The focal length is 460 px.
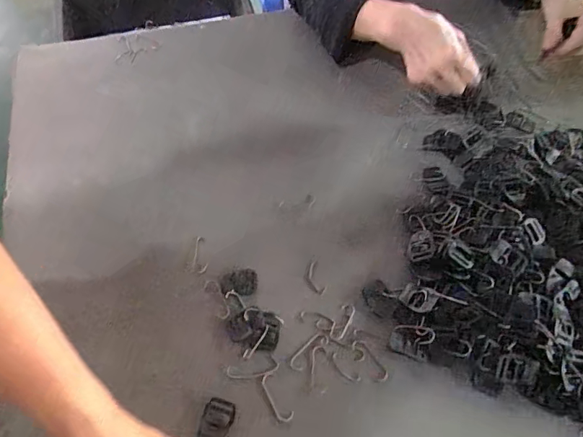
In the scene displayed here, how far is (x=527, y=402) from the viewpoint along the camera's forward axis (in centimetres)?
43.2

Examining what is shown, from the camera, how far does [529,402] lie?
43.2 centimetres

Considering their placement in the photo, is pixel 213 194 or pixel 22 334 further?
pixel 213 194

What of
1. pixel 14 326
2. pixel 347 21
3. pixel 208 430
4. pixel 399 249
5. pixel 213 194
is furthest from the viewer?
pixel 347 21

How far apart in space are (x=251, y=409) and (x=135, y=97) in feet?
1.37

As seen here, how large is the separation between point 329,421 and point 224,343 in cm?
12.3

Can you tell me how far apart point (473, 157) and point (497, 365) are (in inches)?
10.38

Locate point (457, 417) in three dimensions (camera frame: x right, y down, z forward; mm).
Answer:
(153, 184, 426)

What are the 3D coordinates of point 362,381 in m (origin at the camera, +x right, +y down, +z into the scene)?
(0.068, 0.156, 0.443)

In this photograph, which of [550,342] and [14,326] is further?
[550,342]

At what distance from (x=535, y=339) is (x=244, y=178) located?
0.37 metres

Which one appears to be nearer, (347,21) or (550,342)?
(550,342)

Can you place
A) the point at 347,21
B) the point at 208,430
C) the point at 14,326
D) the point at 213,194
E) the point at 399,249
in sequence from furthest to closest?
the point at 347,21
the point at 213,194
the point at 399,249
the point at 208,430
the point at 14,326

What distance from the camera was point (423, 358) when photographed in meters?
0.45

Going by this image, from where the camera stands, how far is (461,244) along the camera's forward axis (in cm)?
50.4

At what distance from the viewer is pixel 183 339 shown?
463 mm

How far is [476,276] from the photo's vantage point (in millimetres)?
482

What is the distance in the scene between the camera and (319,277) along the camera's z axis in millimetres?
498

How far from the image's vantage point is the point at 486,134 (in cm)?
59.9

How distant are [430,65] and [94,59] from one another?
46.1cm

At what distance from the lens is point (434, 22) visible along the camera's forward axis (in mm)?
541

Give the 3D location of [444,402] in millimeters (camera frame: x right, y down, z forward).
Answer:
(144, 173, 433)

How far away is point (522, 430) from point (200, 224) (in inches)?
15.35
